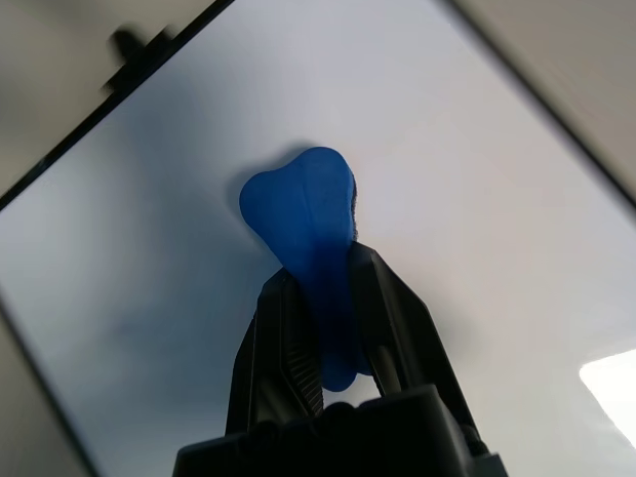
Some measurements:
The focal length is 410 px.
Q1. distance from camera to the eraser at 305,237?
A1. It's 4.8 inches away.

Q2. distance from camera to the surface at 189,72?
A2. It's 6.1 inches away.

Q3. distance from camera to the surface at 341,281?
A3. It's 4.8 inches away.

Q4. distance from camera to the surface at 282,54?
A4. It's 5.9 inches away.

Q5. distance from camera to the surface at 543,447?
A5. It's 6.0 inches away.

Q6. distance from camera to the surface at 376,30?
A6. It's 5.8 inches away.

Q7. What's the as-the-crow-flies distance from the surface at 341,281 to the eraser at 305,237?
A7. The distance is about 0.7 inches.

